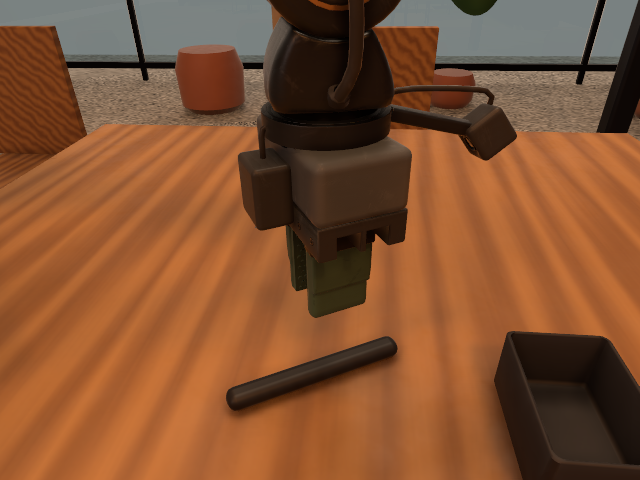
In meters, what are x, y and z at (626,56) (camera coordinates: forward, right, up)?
(2.297, 1.565, 0.937)

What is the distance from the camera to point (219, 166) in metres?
0.710

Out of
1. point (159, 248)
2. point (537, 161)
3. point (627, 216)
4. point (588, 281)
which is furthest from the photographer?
point (537, 161)

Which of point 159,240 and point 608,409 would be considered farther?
point 159,240

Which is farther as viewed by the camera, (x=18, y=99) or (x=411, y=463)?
(x=18, y=99)

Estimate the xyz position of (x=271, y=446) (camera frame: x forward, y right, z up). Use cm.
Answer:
(29.9, -3.2, -13.7)

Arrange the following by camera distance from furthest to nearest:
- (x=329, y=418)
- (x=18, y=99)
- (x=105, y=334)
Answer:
(x=18, y=99) → (x=105, y=334) → (x=329, y=418)

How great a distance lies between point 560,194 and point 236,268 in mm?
447

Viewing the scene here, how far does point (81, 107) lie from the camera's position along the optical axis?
374.4 cm

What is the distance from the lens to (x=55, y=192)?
0.637 metres

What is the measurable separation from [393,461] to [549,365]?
0.449 feet

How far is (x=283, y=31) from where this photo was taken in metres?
0.208

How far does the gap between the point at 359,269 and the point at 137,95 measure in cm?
434.1

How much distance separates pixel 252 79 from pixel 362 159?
4673 millimetres

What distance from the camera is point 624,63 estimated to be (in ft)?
7.587

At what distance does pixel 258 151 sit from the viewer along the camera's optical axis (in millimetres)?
250

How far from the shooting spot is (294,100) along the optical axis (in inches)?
8.13

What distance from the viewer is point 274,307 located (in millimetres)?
420

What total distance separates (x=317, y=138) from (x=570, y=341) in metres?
0.236

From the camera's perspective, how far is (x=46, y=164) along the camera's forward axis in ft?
2.384

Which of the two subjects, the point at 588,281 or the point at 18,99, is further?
the point at 18,99

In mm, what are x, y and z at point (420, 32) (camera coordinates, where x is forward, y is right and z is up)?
(1275, 285, 588)

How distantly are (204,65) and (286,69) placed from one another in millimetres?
3410
